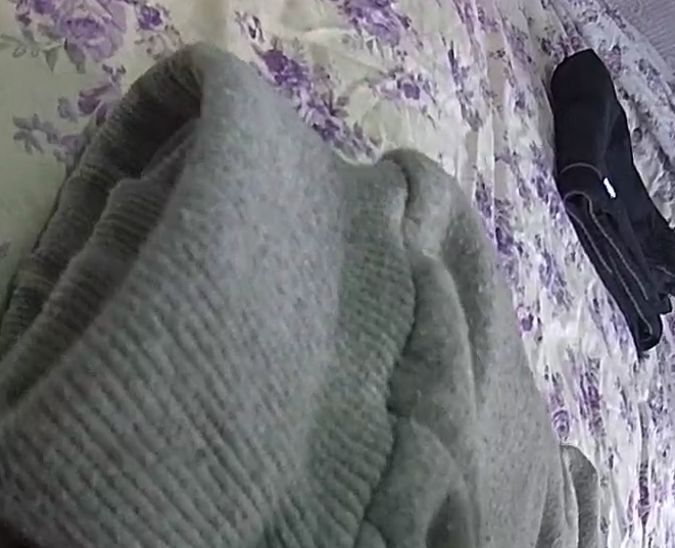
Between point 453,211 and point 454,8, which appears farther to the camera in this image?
point 454,8

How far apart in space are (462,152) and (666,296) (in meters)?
0.414

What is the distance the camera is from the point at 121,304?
0.213ft

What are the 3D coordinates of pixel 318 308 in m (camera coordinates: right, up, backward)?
(-0.003, -0.005, -0.084)

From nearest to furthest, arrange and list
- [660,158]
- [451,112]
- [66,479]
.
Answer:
1. [66,479]
2. [451,112]
3. [660,158]

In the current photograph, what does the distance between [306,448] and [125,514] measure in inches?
0.97

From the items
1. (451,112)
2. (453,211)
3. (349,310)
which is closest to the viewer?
(349,310)

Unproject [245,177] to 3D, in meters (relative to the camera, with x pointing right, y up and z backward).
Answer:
(-0.012, 0.013, -0.081)

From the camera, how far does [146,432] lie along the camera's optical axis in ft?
0.208

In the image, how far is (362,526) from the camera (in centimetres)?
7.6

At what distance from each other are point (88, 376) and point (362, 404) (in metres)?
0.038

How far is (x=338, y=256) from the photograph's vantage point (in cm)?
9.3

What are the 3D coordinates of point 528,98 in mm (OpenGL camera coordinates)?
(161, 155, -509)

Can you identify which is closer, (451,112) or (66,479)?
(66,479)

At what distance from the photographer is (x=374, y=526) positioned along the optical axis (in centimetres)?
7.7

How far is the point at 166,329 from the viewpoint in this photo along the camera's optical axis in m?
0.066

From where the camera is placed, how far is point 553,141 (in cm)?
53.8

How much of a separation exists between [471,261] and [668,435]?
0.681m

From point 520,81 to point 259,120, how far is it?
0.469 meters

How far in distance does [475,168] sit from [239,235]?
0.282 meters

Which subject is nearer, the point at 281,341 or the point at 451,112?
the point at 281,341

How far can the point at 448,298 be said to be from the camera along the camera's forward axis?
10.0 centimetres

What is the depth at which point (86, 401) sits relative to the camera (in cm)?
6.1
